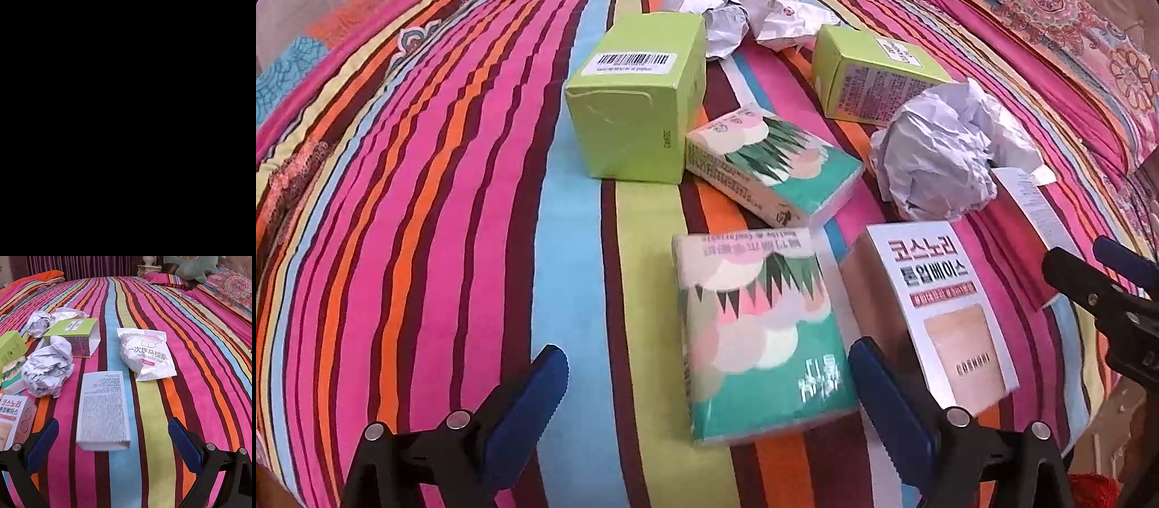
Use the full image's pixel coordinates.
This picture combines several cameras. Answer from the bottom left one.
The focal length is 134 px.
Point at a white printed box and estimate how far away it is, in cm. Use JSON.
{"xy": [103, 407], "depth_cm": 12.3}
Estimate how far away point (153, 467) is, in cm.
11.1
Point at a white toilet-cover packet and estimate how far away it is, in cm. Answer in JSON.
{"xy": [145, 354], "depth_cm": 17.0}
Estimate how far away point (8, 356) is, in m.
0.20
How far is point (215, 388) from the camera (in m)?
0.17
